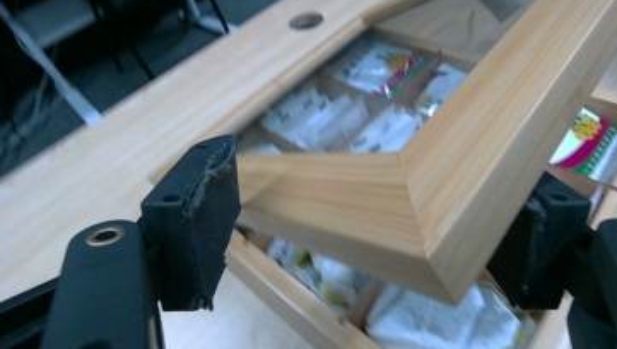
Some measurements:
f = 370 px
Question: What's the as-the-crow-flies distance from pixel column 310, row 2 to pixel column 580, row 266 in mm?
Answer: 556 mm

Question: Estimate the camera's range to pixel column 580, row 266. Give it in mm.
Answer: 71 mm

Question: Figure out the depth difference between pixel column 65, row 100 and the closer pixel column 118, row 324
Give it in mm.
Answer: 1768 mm

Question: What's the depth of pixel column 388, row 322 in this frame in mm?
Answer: 169 mm

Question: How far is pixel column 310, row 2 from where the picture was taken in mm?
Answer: 551 mm

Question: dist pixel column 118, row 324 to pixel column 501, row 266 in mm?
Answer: 81 mm

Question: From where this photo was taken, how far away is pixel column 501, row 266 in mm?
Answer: 87 mm

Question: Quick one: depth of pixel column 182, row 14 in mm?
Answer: 2228 mm

